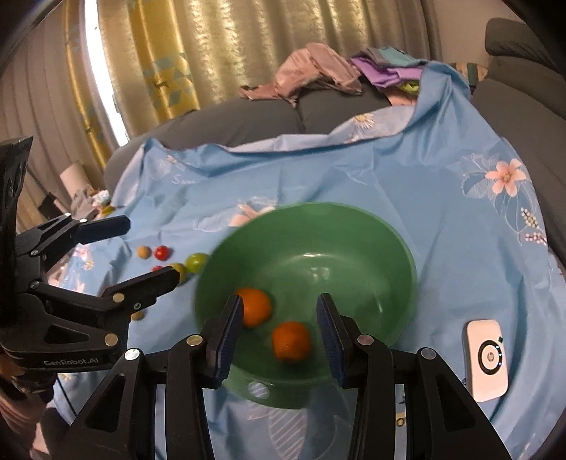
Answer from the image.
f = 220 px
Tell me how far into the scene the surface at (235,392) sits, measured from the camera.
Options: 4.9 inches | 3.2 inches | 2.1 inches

4.9 inches

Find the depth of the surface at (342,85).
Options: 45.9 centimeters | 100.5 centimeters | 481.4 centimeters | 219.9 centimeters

45.9 centimeters

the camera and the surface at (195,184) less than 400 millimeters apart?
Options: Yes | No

No

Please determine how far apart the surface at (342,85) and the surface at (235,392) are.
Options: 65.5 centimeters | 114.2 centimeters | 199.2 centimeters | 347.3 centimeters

65.5 centimeters

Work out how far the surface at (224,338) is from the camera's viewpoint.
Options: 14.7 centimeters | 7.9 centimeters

7.9 centimeters

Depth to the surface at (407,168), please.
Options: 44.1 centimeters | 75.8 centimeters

44.1 centimeters

